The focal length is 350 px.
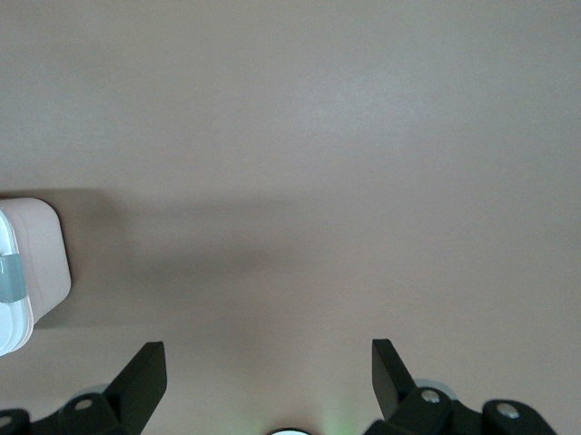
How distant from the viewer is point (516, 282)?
615mm

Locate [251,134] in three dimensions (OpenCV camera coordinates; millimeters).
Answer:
(-69, -139, 578)

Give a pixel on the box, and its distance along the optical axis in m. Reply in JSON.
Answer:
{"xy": [32, 263], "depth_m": 0.522}

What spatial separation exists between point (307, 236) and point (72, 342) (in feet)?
1.642

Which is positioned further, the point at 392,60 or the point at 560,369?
the point at 560,369

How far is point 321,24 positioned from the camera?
53.9 centimetres

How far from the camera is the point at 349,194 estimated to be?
23.35 inches

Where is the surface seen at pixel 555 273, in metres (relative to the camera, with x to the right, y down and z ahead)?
(0.459, 0.095, 0.609)

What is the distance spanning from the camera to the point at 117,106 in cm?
57.5

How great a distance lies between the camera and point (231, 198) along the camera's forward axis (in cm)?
60.2

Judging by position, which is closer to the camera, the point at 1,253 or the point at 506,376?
the point at 1,253

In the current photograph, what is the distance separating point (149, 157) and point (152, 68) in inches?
5.60

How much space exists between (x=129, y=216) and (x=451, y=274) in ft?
1.888

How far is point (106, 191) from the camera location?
1.987 ft

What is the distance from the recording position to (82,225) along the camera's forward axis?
0.620m

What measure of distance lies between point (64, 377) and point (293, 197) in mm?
583

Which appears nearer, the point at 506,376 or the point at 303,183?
the point at 303,183

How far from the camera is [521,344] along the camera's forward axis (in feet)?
2.097
